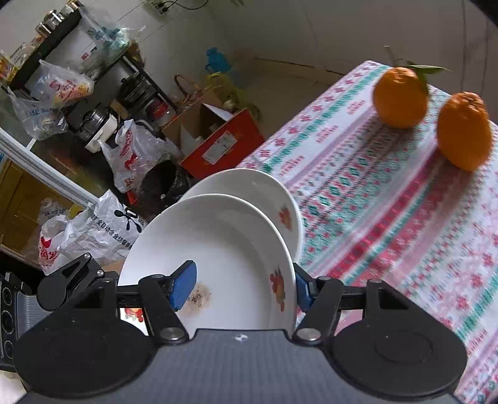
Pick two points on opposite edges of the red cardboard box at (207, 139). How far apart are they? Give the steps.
Actual span: about 29.0 cm
Opposite edges: (180, 162), (246, 109)
Span in pixels = sqrt((246 - 180)^2 + (162 - 109)^2) = 85 px
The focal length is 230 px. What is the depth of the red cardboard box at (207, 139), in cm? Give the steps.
Distance from the camera = focal length * actual span / span in pixels = 230 * 29.0 / 85 = 78.5 cm
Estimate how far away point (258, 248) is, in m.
0.147
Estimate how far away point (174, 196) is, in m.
0.911
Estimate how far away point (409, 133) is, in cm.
22.9
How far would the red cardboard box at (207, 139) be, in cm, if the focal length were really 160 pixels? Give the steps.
Distance from the camera = focal length * actual span / span in pixels = 160 * 29.0 / 85 = 54.6 cm
